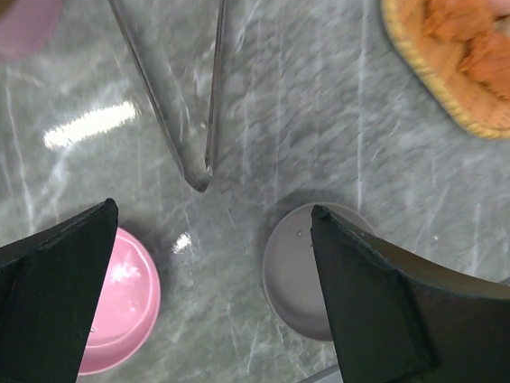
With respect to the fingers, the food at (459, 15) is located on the right.
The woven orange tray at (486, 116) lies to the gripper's right.
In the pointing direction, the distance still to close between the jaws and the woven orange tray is 15.7 cm.
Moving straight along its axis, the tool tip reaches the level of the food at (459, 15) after 18.9 cm.
